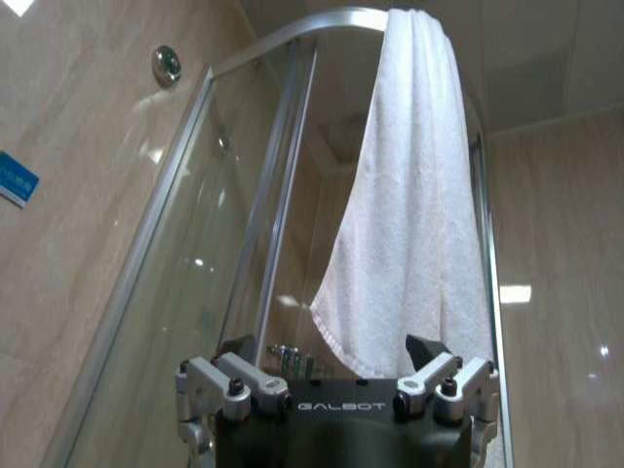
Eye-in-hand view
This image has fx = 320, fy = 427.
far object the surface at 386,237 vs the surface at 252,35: the surface at 252,35
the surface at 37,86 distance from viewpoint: 72.7 centimeters
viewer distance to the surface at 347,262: 59.7 centimeters
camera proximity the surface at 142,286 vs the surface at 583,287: the surface at 142,286
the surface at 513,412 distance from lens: 106.3 centimeters
